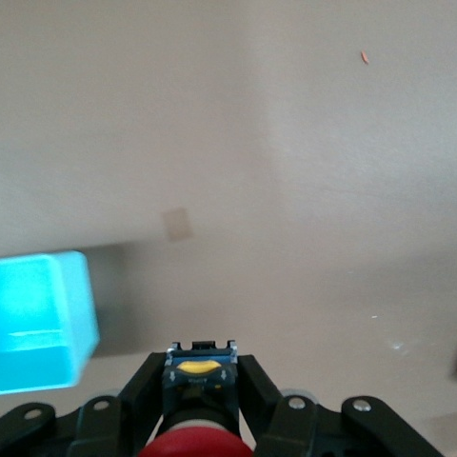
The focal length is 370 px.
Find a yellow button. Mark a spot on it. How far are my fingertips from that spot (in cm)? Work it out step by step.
Where the fingertips would meet: pixel (203, 372), depth ≈ 16.4 cm
Yellow button: pixel (201, 367), depth ≈ 13.5 cm
Ahead = object depth - fingertip depth = 13.5 - 16.4 = -2.9 cm
Right of the fingertips ≈ 0.1 cm
Down from the fingertips ≈ -1.3 cm
Straight-line distance = sqrt(ahead^2 + right^2 + down^2) = sqrt((-2.9)^2 + 0.1^2 + (-1.3)^2) = 3.2 cm
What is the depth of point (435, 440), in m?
0.374
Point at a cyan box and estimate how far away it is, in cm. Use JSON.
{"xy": [9, 324], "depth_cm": 36.2}
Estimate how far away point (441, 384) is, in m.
0.368
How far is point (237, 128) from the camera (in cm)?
34.0
